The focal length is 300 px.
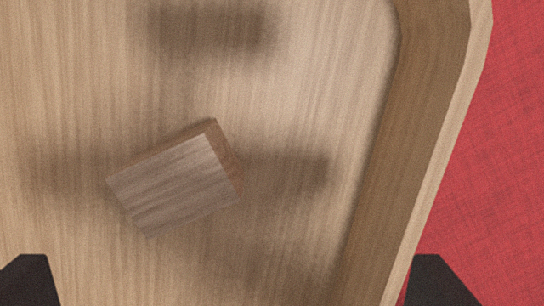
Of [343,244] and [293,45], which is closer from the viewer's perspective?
[293,45]

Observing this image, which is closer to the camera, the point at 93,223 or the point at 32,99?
the point at 32,99

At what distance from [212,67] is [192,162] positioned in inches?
2.18

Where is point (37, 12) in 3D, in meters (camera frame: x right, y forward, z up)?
(-0.119, 0.152, 0.072)

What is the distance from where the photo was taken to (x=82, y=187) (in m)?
0.183

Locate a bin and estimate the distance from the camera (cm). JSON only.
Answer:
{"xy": [288, 110], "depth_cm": 17.1}

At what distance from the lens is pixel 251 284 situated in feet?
0.684

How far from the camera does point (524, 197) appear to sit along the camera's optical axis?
195 millimetres

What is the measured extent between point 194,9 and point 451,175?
181mm

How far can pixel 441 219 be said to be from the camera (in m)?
0.199

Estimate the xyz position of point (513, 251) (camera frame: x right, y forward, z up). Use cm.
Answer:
(16.9, 20.9, -6.9)

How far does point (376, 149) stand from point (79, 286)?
218mm

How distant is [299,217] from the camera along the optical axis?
0.193m

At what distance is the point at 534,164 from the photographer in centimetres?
18.8

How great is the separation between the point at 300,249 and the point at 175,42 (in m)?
0.148

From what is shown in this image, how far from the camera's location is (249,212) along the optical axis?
0.191 m

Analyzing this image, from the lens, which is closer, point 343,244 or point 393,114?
point 393,114

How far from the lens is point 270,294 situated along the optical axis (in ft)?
0.694
